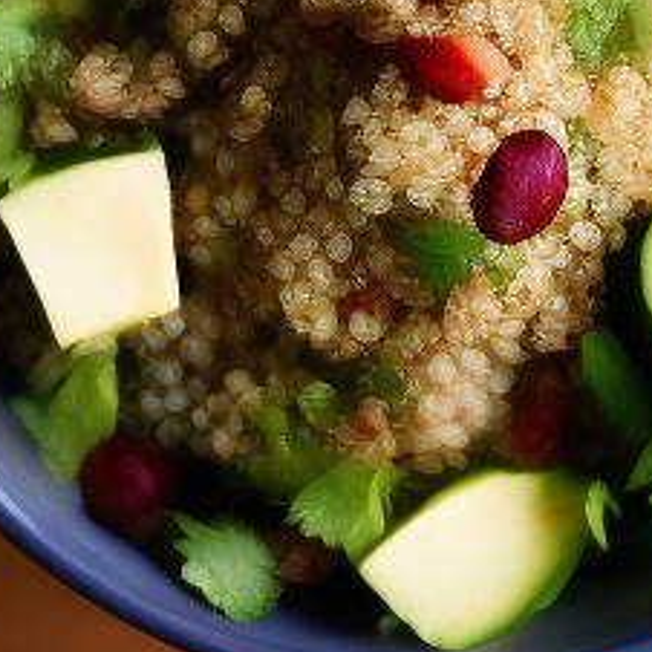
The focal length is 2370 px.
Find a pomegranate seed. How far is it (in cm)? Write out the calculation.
Pixel: (520, 188)
Edges: (494, 238), (549, 134)
Span in the image = sqrt((549 - 494)**2 + (238 - 134)**2) = 118 px
Real span ~ 1.3 cm
Depth = focal length * real span / span in the image = 2370 * 1.3 / 118 = 26.1 cm
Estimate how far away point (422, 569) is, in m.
0.269
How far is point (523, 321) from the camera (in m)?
0.265
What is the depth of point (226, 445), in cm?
27.2
